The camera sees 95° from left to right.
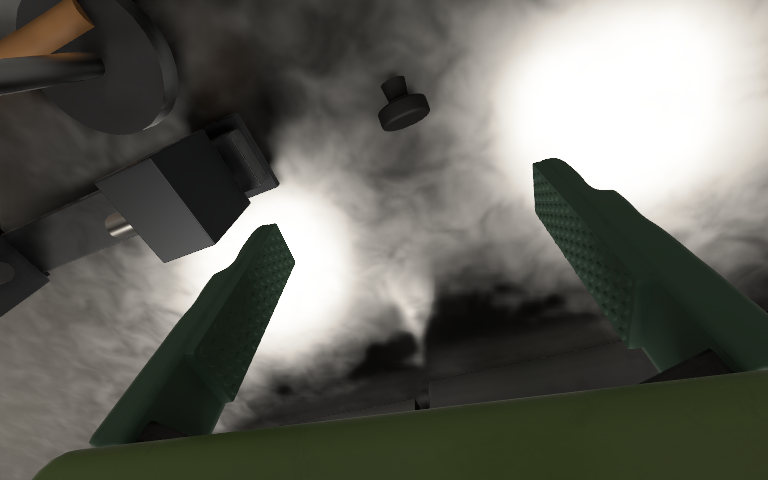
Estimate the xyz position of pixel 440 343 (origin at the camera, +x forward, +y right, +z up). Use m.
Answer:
(0.613, 0.098, -0.180)

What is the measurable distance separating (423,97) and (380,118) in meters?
0.050

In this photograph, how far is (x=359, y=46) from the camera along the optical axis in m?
0.380

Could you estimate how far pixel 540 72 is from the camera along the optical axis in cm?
38.4

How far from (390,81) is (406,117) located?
0.140 feet

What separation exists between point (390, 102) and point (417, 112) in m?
0.030

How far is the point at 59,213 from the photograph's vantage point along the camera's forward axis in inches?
18.53

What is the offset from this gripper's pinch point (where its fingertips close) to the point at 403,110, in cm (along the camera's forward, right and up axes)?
(21.4, 1.3, 12.3)

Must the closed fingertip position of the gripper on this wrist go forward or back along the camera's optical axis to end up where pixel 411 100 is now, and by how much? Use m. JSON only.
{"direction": "forward", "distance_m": 0.214}

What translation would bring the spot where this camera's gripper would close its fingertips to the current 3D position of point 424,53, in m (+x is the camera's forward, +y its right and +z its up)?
(0.235, 0.036, 0.193)

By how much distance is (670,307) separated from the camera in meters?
0.068

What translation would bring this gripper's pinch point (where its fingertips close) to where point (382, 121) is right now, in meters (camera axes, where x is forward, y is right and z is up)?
(0.232, -0.009, 0.118)

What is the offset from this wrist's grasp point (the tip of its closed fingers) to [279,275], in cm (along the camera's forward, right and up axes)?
(-0.3, -5.0, -2.3)

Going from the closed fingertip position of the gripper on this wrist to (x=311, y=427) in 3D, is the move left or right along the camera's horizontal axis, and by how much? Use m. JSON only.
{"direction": "left", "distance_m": 0.018}

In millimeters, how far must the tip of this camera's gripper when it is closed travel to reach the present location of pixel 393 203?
333

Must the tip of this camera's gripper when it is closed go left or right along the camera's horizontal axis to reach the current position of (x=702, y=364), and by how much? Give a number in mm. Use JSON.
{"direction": "right", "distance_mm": 44}

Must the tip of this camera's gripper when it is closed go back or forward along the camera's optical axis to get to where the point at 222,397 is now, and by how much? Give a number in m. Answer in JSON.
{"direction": "back", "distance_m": 0.045}

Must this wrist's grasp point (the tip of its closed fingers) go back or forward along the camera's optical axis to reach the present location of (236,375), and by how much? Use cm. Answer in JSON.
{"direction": "back", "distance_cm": 4.1}

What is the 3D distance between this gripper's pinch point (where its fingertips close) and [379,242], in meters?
0.365

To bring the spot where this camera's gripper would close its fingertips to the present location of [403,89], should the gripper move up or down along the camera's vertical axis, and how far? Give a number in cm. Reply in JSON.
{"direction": "up", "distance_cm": 15.2}
